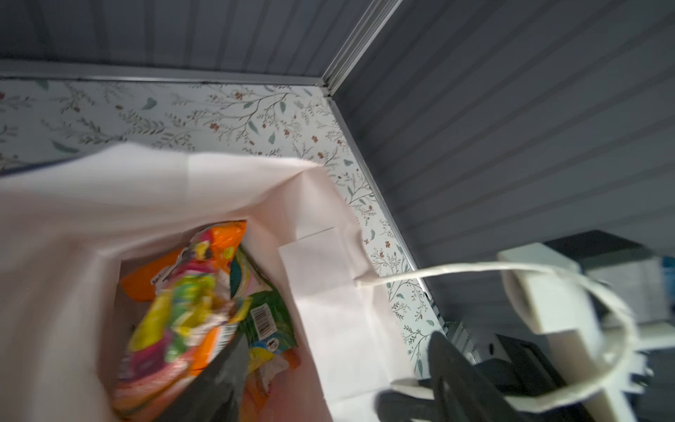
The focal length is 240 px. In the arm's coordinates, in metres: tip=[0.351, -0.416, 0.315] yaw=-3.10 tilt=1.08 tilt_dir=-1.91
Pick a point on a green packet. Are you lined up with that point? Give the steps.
Green packet: pixel (265, 326)
Where the gripper would land if lowered vertically: (207, 345)
Error right in the picture ~ 0.030 m
Error up in the picture ~ 0.017 m
Picture right, in the arm's axes = (cos(yaw), sin(yaw)) = (cos(-3.10), sin(-3.10)) = (-0.999, -0.042)
Picture up, in the arm's axes = (-sin(yaw), cos(yaw)) = (0.042, -0.999)
Move = error right * picture right + error up * picture up = 0.030 * (-0.999, -0.042) + 0.017 * (0.042, -0.999) = (-0.029, -0.018) m
Goal = tip + move = (0.351, -0.416) + (-0.029, -0.018) = (0.322, -0.434) m
Distance to move = sqrt((-0.029)**2 + (-0.018)**2) = 0.034 m
Lined up (within 0.02 m)? 0.034 >= 0.02, so no
